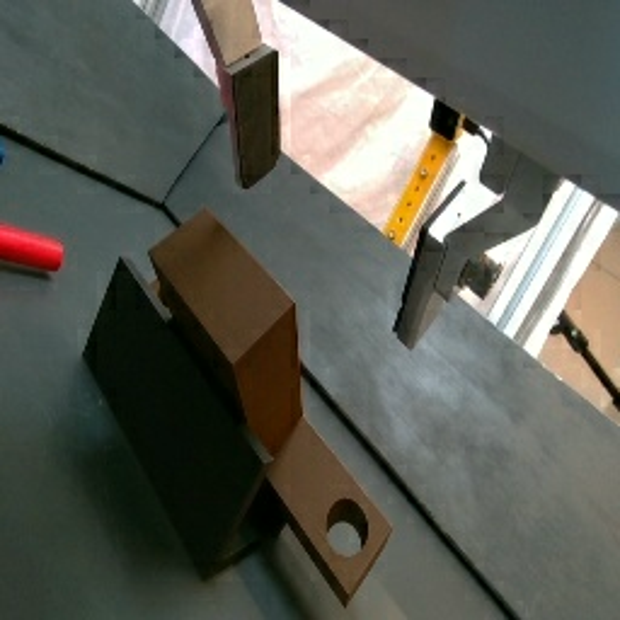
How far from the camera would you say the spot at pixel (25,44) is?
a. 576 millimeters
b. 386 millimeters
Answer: b.
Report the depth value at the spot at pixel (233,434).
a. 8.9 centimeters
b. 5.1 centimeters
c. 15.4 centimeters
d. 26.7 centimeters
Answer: c.
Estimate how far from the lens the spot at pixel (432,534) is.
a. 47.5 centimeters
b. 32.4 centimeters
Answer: b.
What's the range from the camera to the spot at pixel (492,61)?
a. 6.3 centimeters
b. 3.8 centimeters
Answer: a.
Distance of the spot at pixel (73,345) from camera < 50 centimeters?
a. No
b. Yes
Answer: b.
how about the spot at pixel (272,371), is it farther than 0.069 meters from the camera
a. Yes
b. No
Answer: a.
